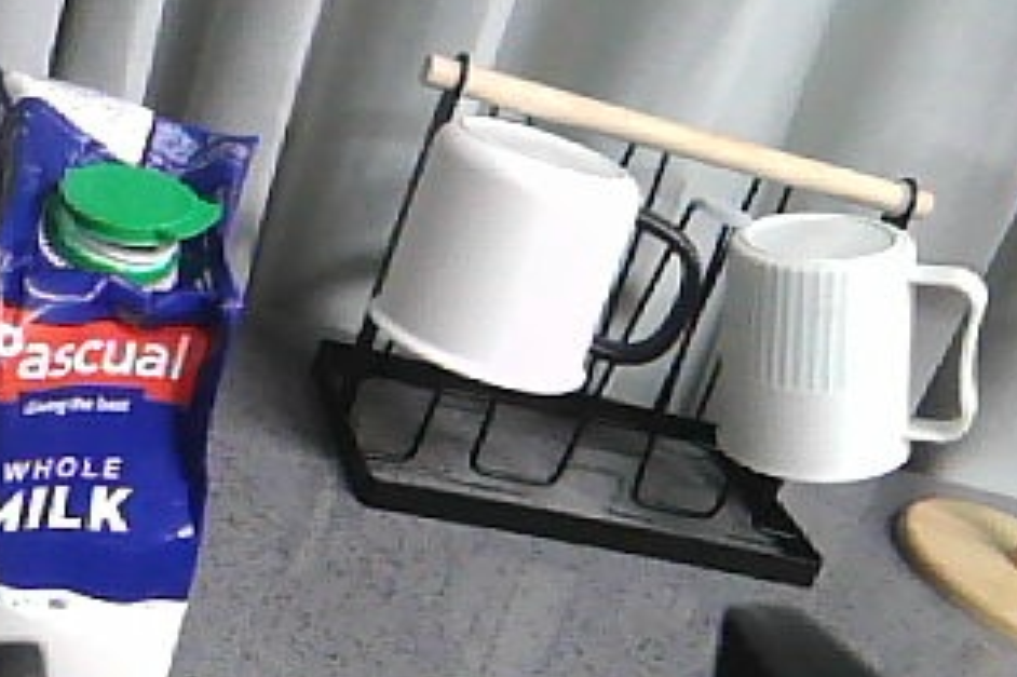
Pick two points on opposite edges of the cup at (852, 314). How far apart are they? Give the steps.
True size ≈ 11.3 cm
Edges: (838, 481), (861, 219)
Size in pixels = sqrt((861 - 838)^2 + (481 - 219)^2) = 263 px
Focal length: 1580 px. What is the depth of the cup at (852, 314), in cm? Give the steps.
Distance from the camera = focal length * true size / size in pixels = 1580 * 11.3 / 263 = 67.9 cm
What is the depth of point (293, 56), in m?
0.788
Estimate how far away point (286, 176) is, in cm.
83.3
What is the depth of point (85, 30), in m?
0.761
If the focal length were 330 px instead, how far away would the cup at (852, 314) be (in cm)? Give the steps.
Distance from the camera = focal length * true size / size in pixels = 330 * 11.3 / 263 = 14.2 cm
